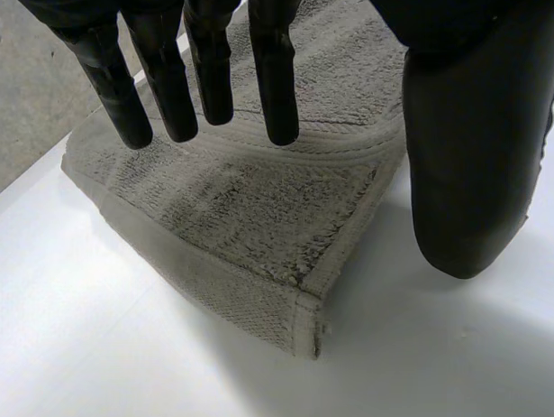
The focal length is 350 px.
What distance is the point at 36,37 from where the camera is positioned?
0.536 meters

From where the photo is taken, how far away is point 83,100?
23.37 inches

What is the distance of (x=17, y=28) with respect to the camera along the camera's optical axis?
0.520 meters

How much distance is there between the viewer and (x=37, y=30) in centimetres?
53.4

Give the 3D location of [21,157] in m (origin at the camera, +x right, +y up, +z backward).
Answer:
(-0.414, 0.082, -0.564)

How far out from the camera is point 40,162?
54.9 centimetres

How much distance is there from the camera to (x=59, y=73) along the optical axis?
22.21 inches

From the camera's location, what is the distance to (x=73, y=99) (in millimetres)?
585

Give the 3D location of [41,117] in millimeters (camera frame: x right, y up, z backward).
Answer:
(-381, 147, -566)

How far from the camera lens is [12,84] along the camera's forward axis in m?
0.534

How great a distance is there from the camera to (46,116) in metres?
0.570

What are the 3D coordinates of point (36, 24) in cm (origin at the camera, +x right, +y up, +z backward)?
(-36.6, 28.0, -53.2)

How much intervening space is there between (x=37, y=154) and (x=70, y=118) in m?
0.080
